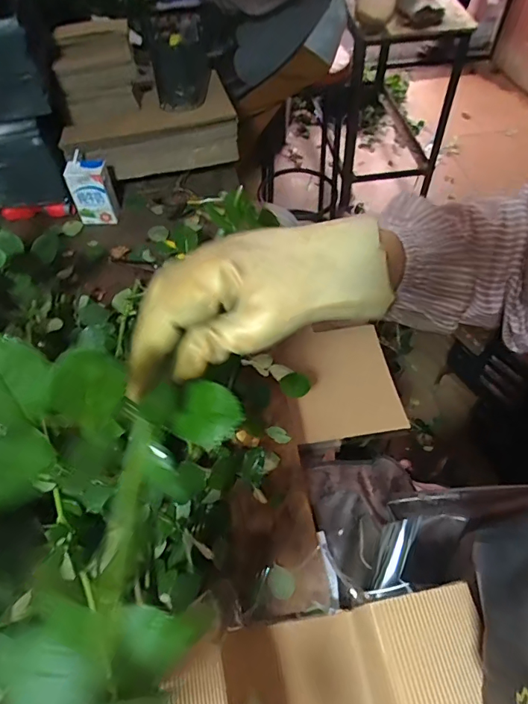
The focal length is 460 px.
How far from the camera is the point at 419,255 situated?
332 mm

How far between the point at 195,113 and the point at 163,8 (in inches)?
21.16

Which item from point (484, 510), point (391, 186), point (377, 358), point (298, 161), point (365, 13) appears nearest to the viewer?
point (484, 510)

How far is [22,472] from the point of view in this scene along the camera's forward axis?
0.224 meters

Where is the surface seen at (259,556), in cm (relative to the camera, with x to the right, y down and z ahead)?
(-0.5, 25.0, 56.4)

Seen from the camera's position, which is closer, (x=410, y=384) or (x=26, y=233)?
(x=26, y=233)

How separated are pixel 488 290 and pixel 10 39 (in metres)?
0.764

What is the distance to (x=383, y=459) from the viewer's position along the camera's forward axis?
0.610m

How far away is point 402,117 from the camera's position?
2.433m

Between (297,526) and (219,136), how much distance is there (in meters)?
0.679

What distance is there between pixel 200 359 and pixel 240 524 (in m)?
0.347

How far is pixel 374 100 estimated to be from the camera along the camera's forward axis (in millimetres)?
2452

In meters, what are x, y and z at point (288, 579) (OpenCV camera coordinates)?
(0.028, 0.256, 0.522)

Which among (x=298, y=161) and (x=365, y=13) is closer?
(x=365, y=13)

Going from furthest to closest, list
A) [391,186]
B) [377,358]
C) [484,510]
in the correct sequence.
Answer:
[391,186]
[377,358]
[484,510]

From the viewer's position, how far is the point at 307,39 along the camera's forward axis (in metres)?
1.168

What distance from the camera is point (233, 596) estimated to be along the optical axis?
0.499m

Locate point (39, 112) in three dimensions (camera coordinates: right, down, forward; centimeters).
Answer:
(-37.0, -39.5, 76.2)

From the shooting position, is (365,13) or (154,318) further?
(365,13)

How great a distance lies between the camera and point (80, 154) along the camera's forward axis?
81.8 centimetres

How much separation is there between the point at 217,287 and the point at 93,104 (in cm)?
75.7

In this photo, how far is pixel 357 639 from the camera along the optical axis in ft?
1.504

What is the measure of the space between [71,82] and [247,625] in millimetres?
907
